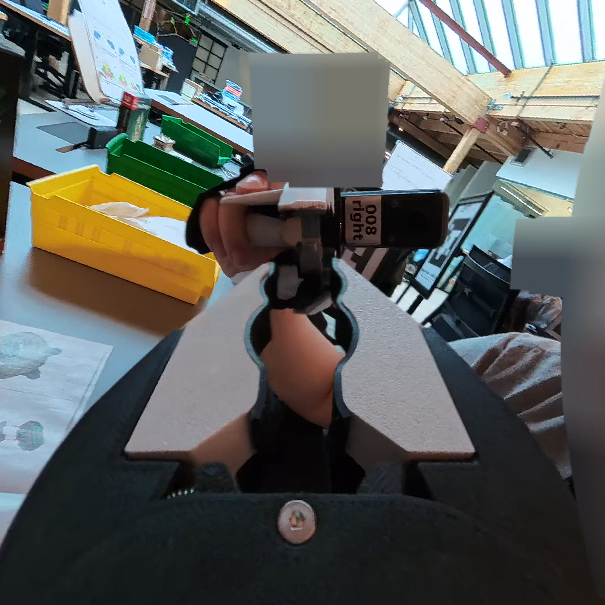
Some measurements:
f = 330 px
Is point (x=295, y=396) nearer to the point the photo was taken from than point (x=314, y=589)? Return JSON.
Answer:
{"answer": false}
distance point (x=314, y=589) and point (x=538, y=437)
I need it in inches. Return JSON.
Answer:
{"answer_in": 13.3}
Distance, point (x=210, y=127) to point (x=415, y=251) (inches)? Return JSON.
Answer:
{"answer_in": 53.6}
So how far away from us is point (x=538, y=437) in this picture (inches)? Return JSON.
Answer:
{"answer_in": 11.7}
Please tell me the depth of point (x=210, y=127) as seen from the camera. I need it in inches. Return JSON.
Answer:
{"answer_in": 73.9}
How far away from the viewer does point (x=109, y=4) sit (inches)? Return JSON.
Answer:
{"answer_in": 46.7}
Say the depth of point (x=215, y=132). I need it in inches. Return JSON.
Answer:
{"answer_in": 71.5}
